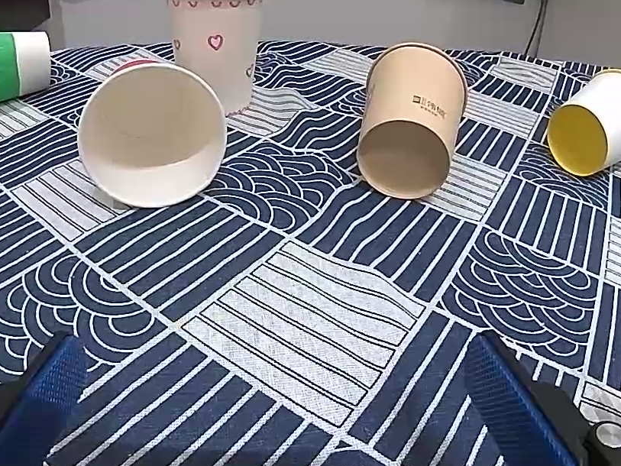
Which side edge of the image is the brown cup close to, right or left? right
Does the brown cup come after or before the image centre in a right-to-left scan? before
